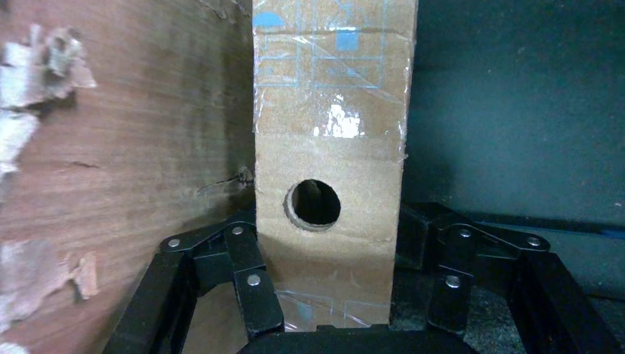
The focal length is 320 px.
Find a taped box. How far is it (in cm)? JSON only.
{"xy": [334, 44], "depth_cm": 10.3}
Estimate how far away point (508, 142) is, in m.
0.168
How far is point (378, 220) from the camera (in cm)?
11.3
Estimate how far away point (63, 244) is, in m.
0.091
